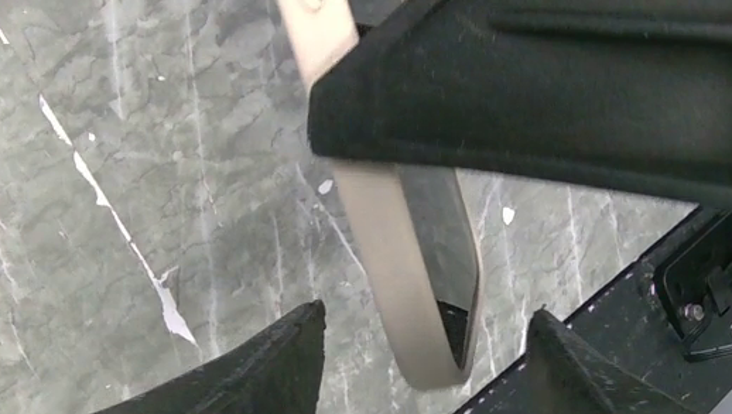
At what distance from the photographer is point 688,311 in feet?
1.222

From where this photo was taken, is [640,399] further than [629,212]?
No

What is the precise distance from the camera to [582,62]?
0.091m

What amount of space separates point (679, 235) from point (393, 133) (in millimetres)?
357

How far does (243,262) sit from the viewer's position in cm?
27.4

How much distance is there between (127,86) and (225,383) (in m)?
0.198

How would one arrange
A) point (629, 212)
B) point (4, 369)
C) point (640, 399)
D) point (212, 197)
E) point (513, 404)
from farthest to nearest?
1. point (629, 212)
2. point (513, 404)
3. point (212, 197)
4. point (4, 369)
5. point (640, 399)

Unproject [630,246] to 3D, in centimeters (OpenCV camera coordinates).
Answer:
(17.0, 2.5, 37.2)

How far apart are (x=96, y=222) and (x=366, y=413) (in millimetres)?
144

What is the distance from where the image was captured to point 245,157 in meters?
0.279

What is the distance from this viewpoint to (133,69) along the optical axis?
0.868ft

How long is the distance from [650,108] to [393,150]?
0.041 m

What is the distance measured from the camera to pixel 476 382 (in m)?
0.316

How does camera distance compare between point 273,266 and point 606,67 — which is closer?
point 606,67

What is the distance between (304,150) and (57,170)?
98 mm

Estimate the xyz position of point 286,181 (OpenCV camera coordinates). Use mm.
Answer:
(-35, -11, 285)

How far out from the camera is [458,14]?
3.73 inches

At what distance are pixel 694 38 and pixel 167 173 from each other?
0.223 m

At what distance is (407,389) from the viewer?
0.983 feet

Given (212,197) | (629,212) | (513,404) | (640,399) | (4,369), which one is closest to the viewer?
(640,399)

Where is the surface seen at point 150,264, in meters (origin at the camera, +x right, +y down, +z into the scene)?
(-0.086, 0.024, 0.259)

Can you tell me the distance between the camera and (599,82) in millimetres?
91

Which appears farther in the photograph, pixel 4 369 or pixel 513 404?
pixel 513 404
